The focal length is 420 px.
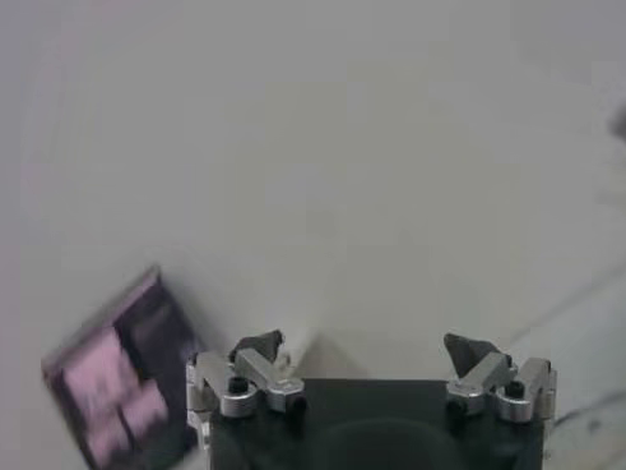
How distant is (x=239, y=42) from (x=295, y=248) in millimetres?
355

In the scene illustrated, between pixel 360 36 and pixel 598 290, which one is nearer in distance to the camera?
pixel 598 290

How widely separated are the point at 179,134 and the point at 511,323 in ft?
2.10

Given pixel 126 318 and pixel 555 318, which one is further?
pixel 126 318

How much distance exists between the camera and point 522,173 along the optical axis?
596 millimetres

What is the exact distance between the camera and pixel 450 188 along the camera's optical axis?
630 millimetres

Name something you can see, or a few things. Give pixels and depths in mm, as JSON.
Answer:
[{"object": "lit screen", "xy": [117, 382], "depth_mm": 797}]

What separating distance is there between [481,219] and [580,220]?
140 mm

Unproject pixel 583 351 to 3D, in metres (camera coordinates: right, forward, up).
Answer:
(0.328, 0.479, -0.142)

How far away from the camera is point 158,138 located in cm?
77.6

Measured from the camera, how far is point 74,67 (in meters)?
0.82

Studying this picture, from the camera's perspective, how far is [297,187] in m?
0.70

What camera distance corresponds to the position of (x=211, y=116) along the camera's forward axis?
2.428 ft

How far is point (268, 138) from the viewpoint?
712 millimetres

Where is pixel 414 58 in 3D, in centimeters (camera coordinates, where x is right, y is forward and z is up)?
(15.6, 62.7, 26.9)

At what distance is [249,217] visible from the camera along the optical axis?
0.74 meters

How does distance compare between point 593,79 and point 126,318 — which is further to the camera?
point 126,318

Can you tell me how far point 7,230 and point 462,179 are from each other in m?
0.90
